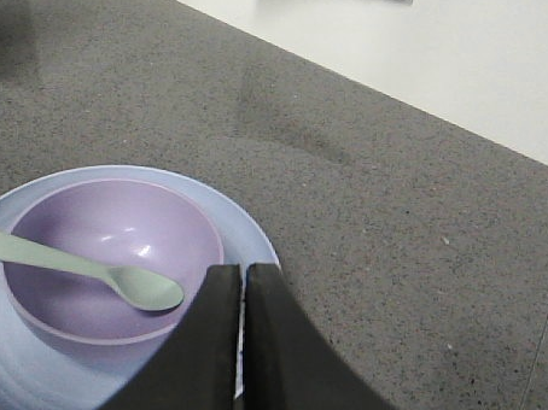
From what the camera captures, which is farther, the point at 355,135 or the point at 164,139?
the point at 355,135

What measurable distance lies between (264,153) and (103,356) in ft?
0.904

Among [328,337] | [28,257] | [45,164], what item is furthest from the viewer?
[45,164]

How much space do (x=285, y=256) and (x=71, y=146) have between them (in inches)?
8.46

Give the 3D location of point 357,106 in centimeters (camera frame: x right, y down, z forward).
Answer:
(9.2, -10.8, 65.5)

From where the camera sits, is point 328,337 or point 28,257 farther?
point 328,337

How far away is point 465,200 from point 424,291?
13.0 centimetres

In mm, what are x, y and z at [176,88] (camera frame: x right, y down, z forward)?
(-101, -122, 622)

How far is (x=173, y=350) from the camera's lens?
8.6 centimetres

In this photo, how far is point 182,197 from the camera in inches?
16.38

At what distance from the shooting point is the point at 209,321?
94 millimetres

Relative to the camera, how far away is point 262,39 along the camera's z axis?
0.735 m

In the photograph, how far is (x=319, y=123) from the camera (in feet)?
2.025

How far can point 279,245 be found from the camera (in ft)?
1.583

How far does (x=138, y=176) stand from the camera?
18.62 inches

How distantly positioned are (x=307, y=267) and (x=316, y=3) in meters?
0.342

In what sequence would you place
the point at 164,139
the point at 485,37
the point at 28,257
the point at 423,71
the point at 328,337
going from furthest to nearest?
1. the point at 423,71
2. the point at 485,37
3. the point at 164,139
4. the point at 328,337
5. the point at 28,257

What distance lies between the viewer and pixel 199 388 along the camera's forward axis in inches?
2.98

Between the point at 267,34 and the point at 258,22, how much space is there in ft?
0.059

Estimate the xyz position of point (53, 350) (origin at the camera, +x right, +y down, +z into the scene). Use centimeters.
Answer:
(-13.3, 8.8, 36.9)

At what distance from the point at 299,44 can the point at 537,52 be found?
26.0cm

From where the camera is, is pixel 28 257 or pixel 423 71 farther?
pixel 423 71

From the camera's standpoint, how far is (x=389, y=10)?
2.065 ft
